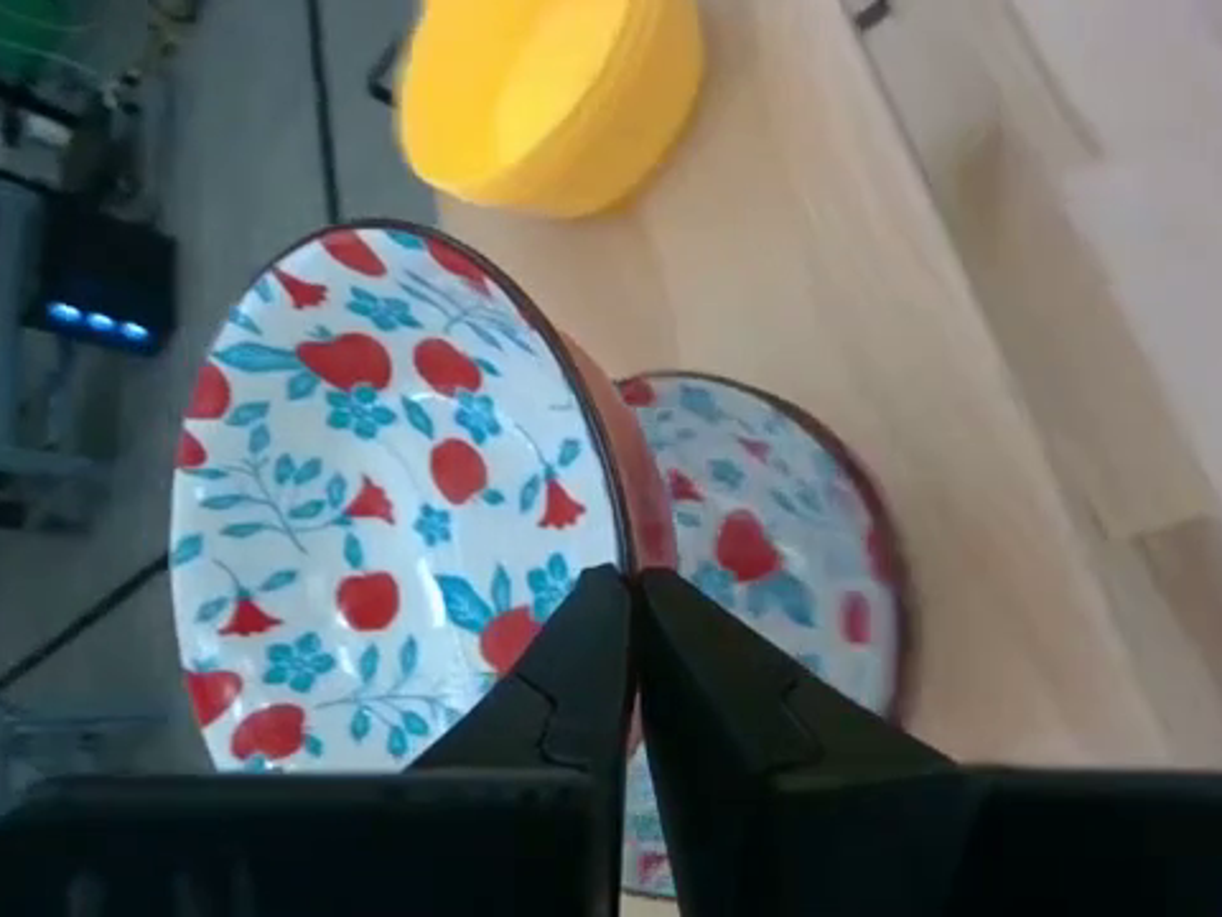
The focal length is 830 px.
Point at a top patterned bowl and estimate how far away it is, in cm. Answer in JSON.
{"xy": [416, 472], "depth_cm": 17.1}
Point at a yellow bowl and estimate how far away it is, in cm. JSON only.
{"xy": [551, 154], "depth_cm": 27.1}
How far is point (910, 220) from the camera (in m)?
0.234
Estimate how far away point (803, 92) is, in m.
0.265
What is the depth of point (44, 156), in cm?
365.9
